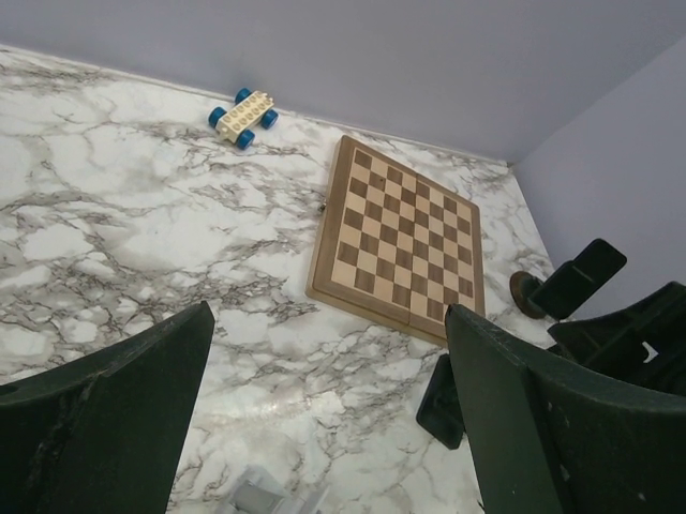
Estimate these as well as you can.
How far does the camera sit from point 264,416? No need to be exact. It's about 0.44 m away.
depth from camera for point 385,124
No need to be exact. Estimated at 0.75 m.
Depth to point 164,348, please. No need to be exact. Estimated at 0.11 m.
